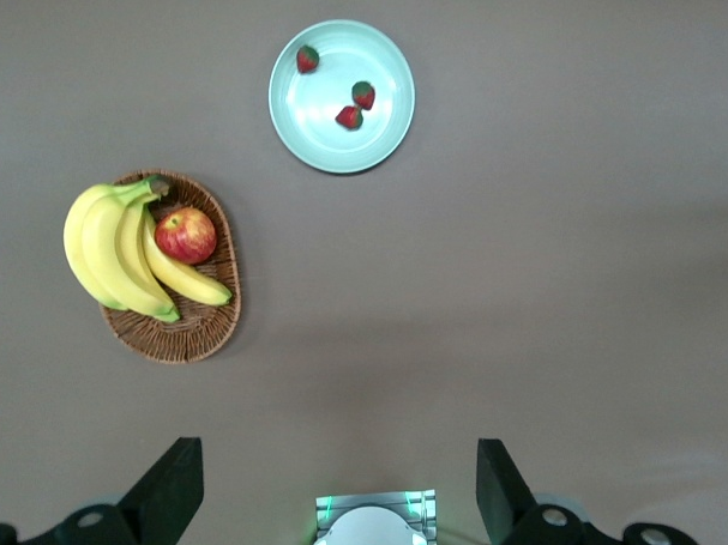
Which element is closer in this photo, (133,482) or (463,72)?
(463,72)

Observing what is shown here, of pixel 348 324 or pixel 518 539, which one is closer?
pixel 518 539

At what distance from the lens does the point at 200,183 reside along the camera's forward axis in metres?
0.672

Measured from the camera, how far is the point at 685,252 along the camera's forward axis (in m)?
0.691

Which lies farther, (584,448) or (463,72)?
(584,448)

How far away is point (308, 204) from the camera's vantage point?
67.7 centimetres

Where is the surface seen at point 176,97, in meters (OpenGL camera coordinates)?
(-0.262, 0.245, -0.651)

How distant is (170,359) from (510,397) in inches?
20.47

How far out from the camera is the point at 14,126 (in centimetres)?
65.6

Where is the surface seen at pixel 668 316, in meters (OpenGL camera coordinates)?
(0.472, -0.069, -0.708)

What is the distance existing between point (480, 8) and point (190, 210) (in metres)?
0.485

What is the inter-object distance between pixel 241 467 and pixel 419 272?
42.3 centimetres

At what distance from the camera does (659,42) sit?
642 millimetres

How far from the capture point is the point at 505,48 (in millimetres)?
643

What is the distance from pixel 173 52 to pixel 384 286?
44.3 centimetres

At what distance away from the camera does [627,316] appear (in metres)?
0.707

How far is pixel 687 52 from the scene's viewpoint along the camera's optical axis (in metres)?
0.644

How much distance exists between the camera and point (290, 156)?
66.6cm

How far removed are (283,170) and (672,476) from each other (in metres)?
0.793

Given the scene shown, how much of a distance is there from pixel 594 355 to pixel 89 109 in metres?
0.829

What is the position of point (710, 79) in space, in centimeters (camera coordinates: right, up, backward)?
(49.4, 27.5, -65.1)

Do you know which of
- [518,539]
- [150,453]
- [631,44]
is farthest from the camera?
[150,453]

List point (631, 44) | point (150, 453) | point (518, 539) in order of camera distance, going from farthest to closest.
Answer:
point (150, 453) → point (631, 44) → point (518, 539)
